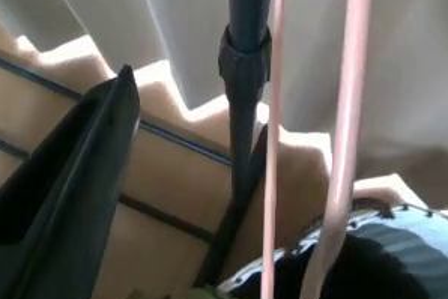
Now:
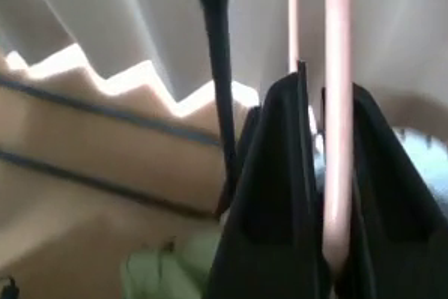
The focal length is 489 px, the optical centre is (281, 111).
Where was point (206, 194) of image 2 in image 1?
[210, 211]
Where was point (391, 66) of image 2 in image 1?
[427, 125]
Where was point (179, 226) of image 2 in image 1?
[178, 241]
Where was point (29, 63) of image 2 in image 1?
[39, 50]
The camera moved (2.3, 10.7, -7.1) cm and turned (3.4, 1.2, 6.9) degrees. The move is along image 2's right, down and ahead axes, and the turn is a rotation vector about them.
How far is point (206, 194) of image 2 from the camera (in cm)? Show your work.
In image 1: (210, 211)
Lens distortion: small
With the camera's turn undone = (210, 211) rotated by (-3.4, -1.2, -6.9) degrees = (213, 251)
Shift in y = 251 - 194 = 57 px
Pixels from centre = 251 - 111 = 140 px
Depth = (focal length * move down - pixels from centre * move ahead) / shift = (489 * 10.7 - 140 * (-7.1)) / 57 = (5232.3 - (-994)) / 57 = 6226.3 / 57 = 109.2 cm
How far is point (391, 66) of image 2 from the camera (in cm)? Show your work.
In image 1: (427, 125)
Lens distortion: small
With the camera's turn undone = (427, 125) rotated by (-3.4, -1.2, -6.9) degrees = (419, 137)
Shift in y = 137 - 66 = 71 px
Pixels from centre = 137 - 111 = 26 px
Depth = (focal length * move down - pixels from centre * move ahead) / shift = (489 * 10.7 - 26 * (-7.1)) / 71 = (5232.3 - (-184.6)) / 71 = 5416.9 / 71 = 76.3 cm
